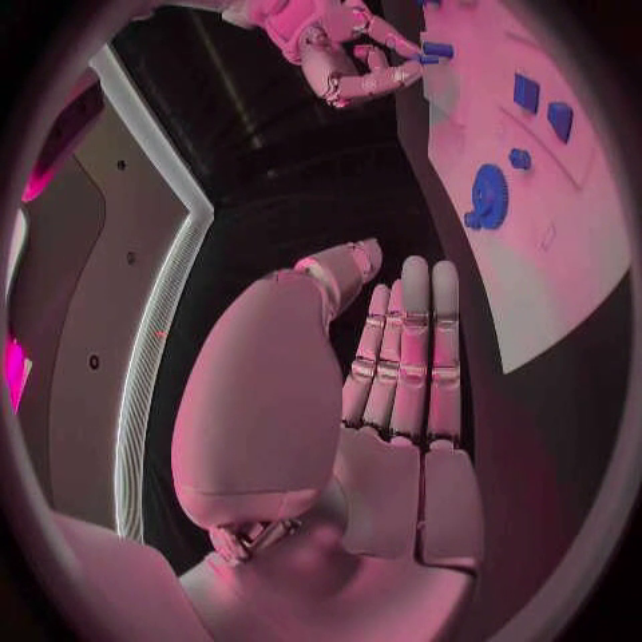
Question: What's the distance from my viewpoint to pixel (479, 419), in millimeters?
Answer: Depth: 212 millimeters.

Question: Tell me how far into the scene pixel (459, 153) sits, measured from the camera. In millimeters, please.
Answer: Its depth is about 185 millimeters.

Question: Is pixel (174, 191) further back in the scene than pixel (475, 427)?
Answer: Yes.

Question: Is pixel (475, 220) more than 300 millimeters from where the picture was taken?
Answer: No.

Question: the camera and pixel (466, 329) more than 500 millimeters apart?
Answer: No.

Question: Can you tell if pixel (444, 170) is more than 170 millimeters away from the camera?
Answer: Yes.

